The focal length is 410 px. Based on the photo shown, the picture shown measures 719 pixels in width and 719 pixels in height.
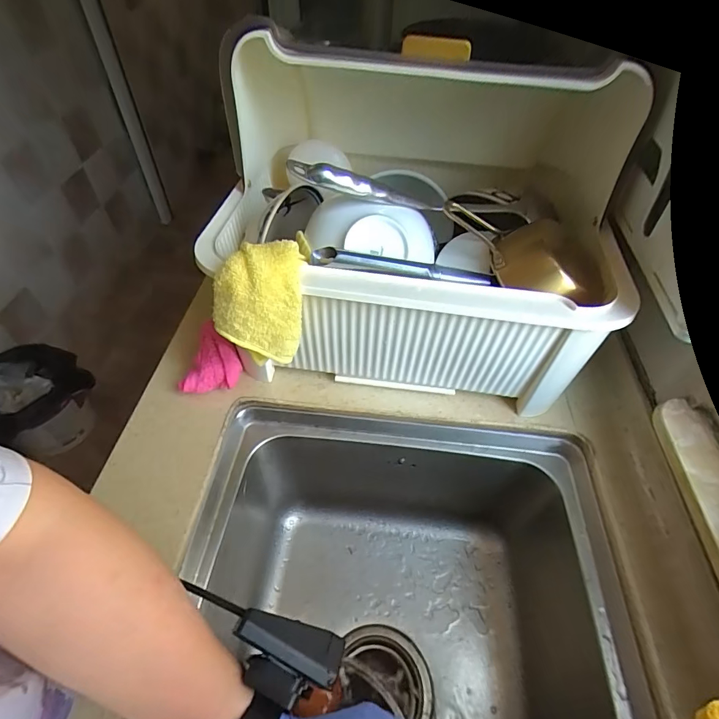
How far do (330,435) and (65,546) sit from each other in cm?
31.4

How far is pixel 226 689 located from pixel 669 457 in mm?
408

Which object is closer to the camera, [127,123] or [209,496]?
[209,496]

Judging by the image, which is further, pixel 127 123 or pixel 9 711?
pixel 127 123

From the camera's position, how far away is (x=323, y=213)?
17.23 inches

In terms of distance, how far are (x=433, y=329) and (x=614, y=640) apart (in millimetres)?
334

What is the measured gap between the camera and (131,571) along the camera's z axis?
0.235m

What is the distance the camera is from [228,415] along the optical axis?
1.610 ft

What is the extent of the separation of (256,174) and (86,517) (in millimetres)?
409

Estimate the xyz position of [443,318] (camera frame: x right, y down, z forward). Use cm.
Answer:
(7.8, -3.9, 38.3)

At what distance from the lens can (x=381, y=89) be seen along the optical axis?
0.399 m

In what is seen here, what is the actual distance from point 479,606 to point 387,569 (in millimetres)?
134

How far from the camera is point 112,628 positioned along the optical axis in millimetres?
224

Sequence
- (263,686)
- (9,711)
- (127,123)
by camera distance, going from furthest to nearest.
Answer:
(127,123) > (263,686) > (9,711)

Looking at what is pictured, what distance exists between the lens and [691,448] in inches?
14.90

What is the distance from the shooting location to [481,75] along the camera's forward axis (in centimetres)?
32.3

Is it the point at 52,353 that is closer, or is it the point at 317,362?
the point at 317,362

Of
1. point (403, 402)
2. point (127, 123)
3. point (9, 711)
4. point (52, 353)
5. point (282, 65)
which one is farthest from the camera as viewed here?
point (127, 123)

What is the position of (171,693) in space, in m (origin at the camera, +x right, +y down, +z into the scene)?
(-0.105, 0.186, 0.229)

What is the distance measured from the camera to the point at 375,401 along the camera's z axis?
50.3cm

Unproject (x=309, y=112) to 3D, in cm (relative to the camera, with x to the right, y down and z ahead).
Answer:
(-5.8, -28.7, 47.7)

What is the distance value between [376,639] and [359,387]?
0.341 m

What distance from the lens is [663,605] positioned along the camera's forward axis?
0.363 meters
